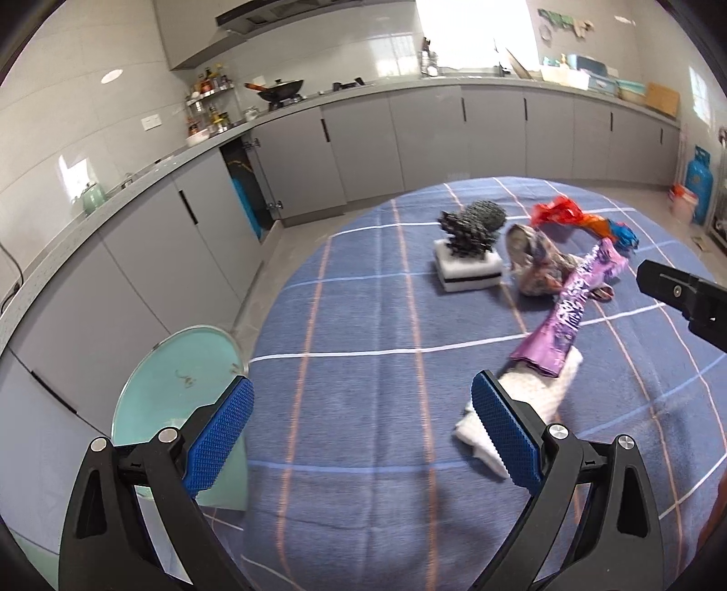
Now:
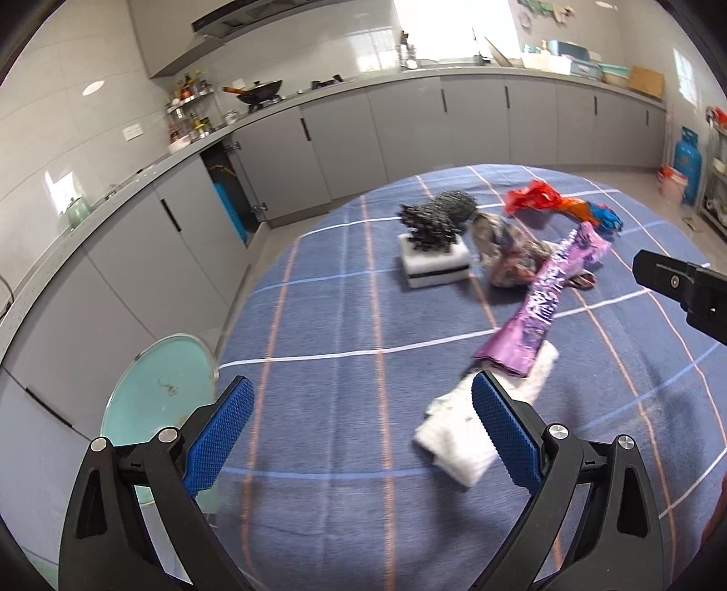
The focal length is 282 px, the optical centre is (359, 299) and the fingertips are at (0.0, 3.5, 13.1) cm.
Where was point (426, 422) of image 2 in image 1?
[465, 418]
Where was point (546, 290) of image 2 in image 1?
[573, 299]
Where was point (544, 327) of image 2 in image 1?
[572, 333]
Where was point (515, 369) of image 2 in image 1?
[548, 369]
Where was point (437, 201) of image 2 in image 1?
[472, 210]
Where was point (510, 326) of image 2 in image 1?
[543, 331]
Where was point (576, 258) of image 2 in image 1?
[597, 272]
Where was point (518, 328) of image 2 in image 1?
[550, 333]
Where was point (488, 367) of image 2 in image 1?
[523, 367]
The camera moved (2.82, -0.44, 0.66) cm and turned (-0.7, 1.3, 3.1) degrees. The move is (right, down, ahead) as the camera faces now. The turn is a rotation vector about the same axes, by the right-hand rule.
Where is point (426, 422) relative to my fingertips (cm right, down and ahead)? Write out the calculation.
Same point in image 1: (465, 418)
Lens distortion: too large to triangulate
Depth by eye ≈ 14.8 cm
Right of the camera ≈ 3.8 cm
Down from the camera ≈ 7.1 cm
Offset = (right, down, depth) - fingertips = (3.8, 7.1, 14.8) - (0.0, 3.5, 13.1) = (3.8, 3.6, 1.7) cm
Would the fingertips close on that exact spot? no
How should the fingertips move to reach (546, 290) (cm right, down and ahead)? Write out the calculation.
Same point in image 1: (573, 299)
Lens distortion: too large to triangulate
Depth by eye ≈ 16.8 cm
Right of the camera ≈ 13.3 cm
Down from the camera ≈ -0.6 cm
Offset = (right, down, depth) - fingertips = (13.3, -0.6, 16.8) - (0.0, 3.5, 13.1) = (13.3, -4.1, 3.7) cm
Would the fingertips close on that exact spot? no
